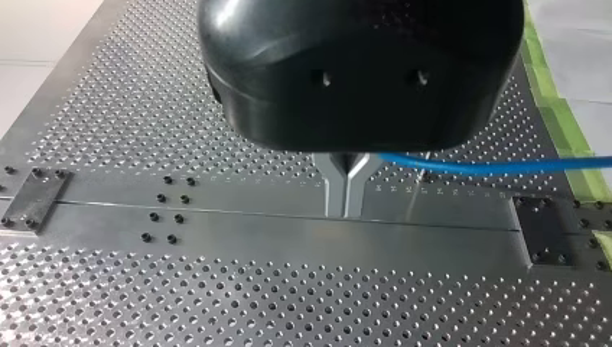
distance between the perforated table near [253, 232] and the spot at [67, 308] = 21.1 centimeters.
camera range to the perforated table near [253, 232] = 52.9 centimeters.
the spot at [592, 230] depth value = 53.8 centimeters.
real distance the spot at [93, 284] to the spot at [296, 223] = 23.6 centimeters.
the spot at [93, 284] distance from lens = 48.1 centimeters.
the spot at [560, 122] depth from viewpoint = 66.7 centimeters.
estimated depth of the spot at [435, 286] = 48.7 centimeters.
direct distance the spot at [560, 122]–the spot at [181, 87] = 59.1 centimeters.
